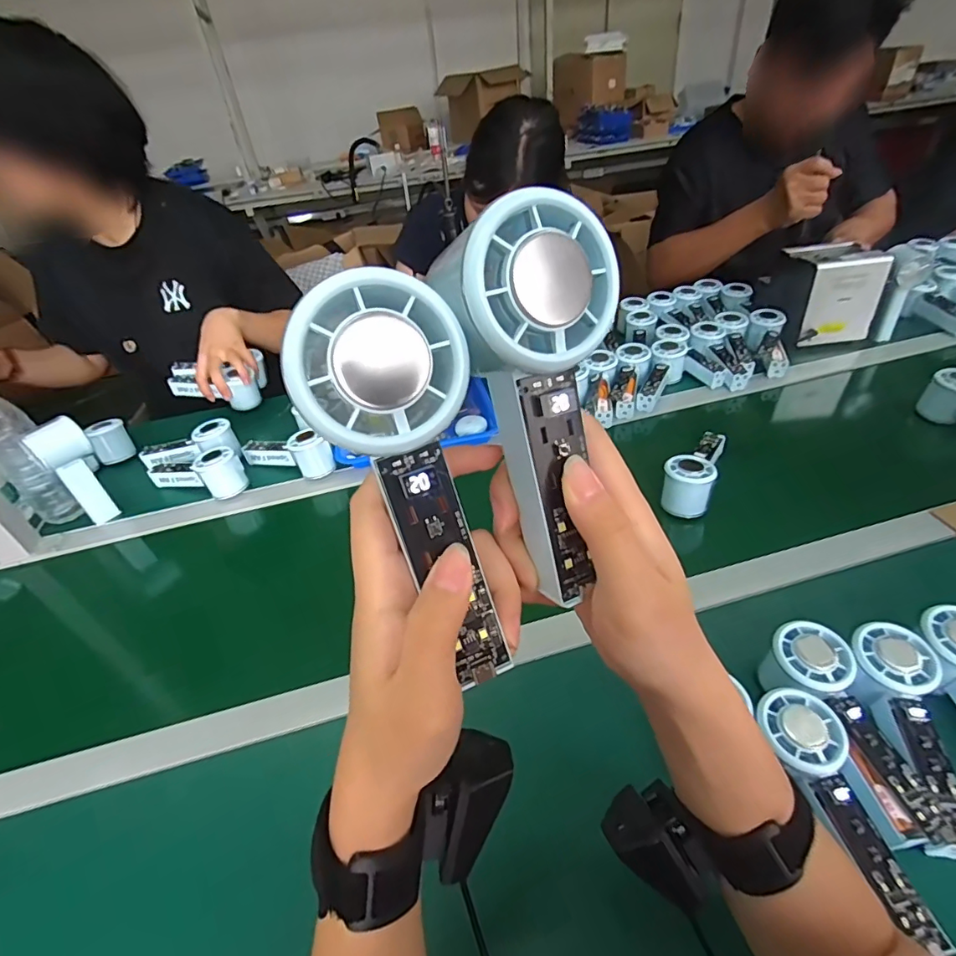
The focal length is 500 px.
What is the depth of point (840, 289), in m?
0.834
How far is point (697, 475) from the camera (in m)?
0.623
